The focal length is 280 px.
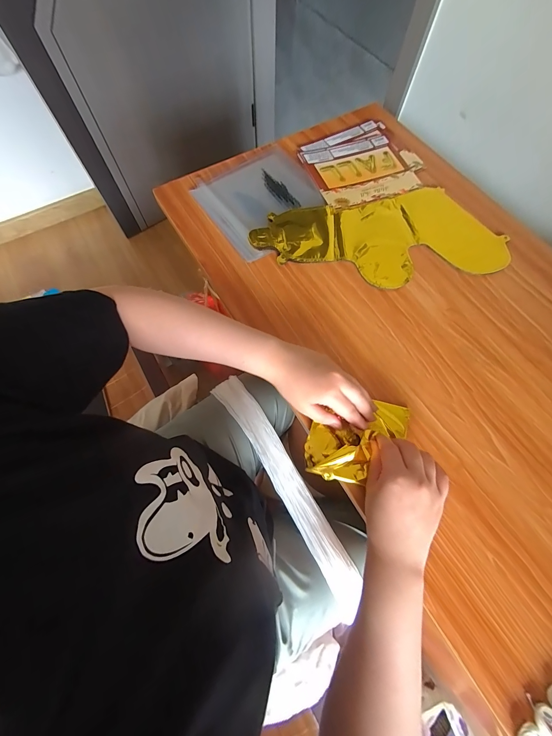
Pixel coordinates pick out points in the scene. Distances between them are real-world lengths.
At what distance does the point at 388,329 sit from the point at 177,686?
443 millimetres

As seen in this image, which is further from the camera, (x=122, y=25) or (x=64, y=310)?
(x=122, y=25)

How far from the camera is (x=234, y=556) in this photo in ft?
0.93

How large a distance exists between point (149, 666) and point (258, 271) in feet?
1.54

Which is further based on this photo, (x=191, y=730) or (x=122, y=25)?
(x=122, y=25)

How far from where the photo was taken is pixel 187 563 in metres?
0.24

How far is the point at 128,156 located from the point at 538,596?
1853 mm

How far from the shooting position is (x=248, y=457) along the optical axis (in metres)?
0.57

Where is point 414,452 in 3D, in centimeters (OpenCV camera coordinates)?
(15.8, 9.6, 32.2)

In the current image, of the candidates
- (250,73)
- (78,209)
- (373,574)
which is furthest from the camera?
(78,209)

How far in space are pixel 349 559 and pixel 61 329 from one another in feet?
1.85

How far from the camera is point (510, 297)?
1.534 ft

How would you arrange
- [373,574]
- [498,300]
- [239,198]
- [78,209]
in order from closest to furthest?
[373,574], [498,300], [239,198], [78,209]

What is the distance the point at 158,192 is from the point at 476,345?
0.62 m

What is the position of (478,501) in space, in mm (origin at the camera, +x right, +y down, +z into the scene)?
(258, 170, 360)

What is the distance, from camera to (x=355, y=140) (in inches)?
23.21

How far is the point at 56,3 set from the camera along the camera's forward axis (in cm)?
79.3

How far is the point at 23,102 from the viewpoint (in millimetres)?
1051

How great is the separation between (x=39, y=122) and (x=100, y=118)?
0.738 ft

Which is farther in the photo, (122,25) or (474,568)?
(122,25)

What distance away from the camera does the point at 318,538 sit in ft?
1.65

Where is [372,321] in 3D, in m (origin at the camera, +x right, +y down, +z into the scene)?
(0.153, -0.075, 0.451)

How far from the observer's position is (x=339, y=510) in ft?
1.97
